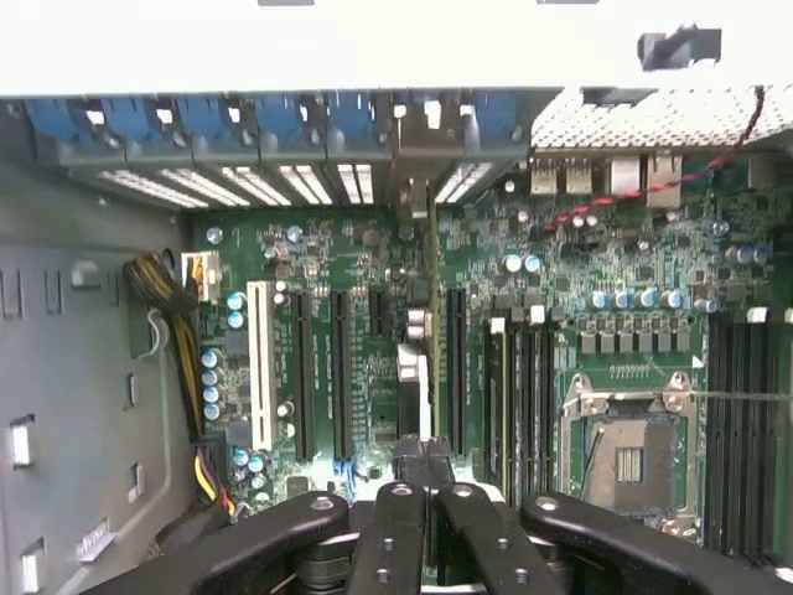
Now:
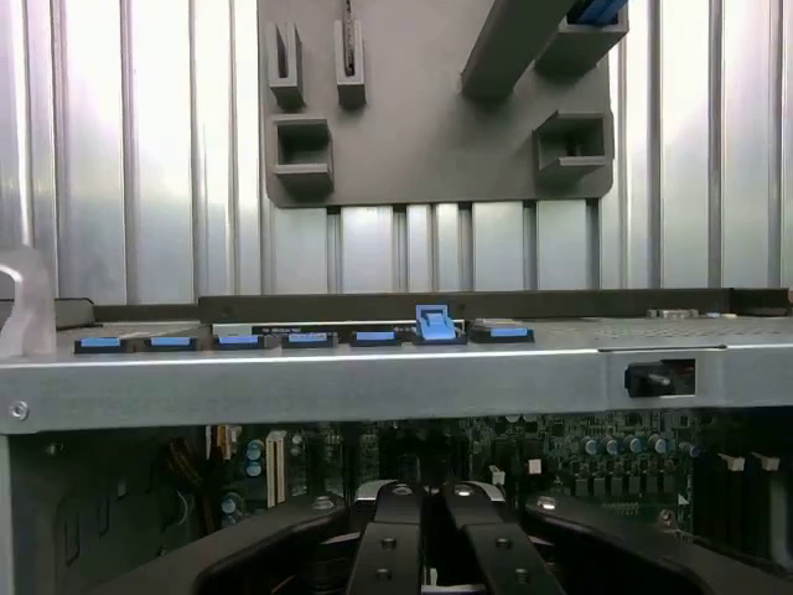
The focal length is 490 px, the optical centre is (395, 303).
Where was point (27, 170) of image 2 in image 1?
out of view
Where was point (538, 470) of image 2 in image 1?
[541, 318]
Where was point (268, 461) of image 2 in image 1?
[250, 314]
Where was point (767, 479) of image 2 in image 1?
[789, 337]
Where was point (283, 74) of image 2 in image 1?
out of view
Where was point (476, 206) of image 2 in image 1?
hidden
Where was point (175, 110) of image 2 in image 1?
out of view
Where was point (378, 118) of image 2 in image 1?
out of view
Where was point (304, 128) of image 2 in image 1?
out of view
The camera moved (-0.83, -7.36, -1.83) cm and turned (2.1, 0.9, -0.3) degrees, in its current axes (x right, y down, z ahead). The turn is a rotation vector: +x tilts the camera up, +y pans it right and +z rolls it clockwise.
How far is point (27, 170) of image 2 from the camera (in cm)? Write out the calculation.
Match in image 1: out of view, so can't triangulate
Depth by eye ≈ 28.2 cm
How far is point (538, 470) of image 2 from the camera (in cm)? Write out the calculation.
Match in image 1: (541, 318)
Lens distortion: small
Corrected for the turn = (541, 318) rotated by (-2.1, -0.9, 0.3) degrees = (533, 337)
Disparity in y = 337 − 470 = -133 px
Pixels from centre = 337 − 303 = 34 px
Depth = (focal length × move down − pixels from centre × move ahead) / disparity = (490 × (-7.36) − 34 × (-1.83)) / (-133) = (-3606.4 − (-62.22)) / (-133) = -3544.18 / (-133) = 26.6 cm
